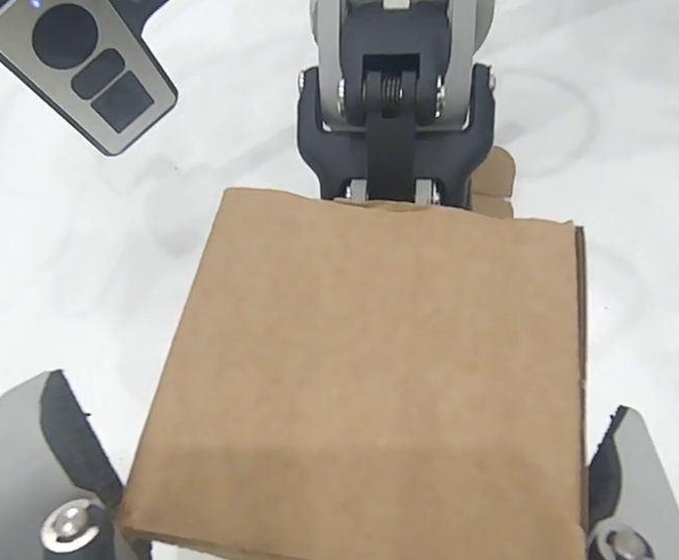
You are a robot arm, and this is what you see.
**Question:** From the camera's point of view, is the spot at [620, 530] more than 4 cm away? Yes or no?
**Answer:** Yes

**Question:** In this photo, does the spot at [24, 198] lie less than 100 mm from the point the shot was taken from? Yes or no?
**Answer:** No

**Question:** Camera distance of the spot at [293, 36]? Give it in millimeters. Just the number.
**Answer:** 298

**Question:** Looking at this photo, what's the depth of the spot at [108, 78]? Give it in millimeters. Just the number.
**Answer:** 161

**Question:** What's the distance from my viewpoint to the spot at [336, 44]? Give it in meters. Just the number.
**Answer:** 0.121

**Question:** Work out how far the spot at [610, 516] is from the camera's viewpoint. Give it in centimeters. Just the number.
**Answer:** 7.9

